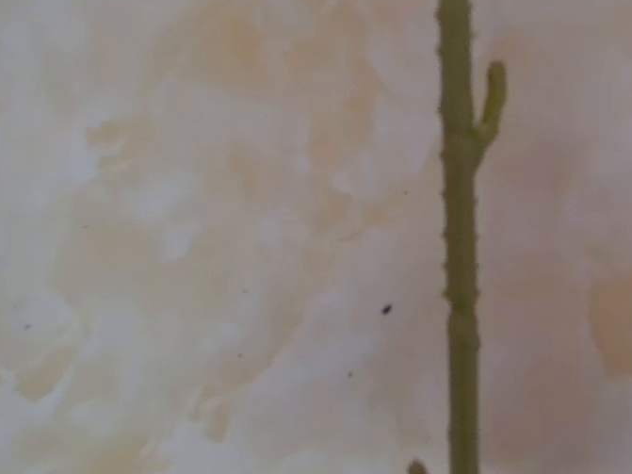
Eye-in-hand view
Input: I'm checking: the point at x=394, y=104 further than 20 centimetres from the camera? Answer yes or no.
Output: No
Input: I'm checking: the point at x=391, y=155 further than 30 centimetres from the camera? Answer yes or no.
Output: No
Input: I'm checking: the point at x=234, y=410 further than 30 centimetres from the camera? Answer yes or no.
Output: No
Input: I'm checking: the point at x=231, y=455 further than 7.5 centimetres from the camera? Answer yes or no.
Output: Yes
Input: I'm checking: the point at x=31, y=11 further than 10 centimetres from the camera? Answer yes or no.
Output: Yes
Input: I'm checking: the point at x=166, y=167 further than 20 centimetres from the camera? Answer yes or no.
Output: No
Input: the point at x=367, y=131 further than 7 centimetres from cam
Answer yes or no.
Output: Yes
Input: If you measured straight from the point at x=166, y=167 to the point at x=394, y=104 with a ruler, what would you get in cm? A rough figure will do. Say it as you would aloud.
Output: Four centimetres
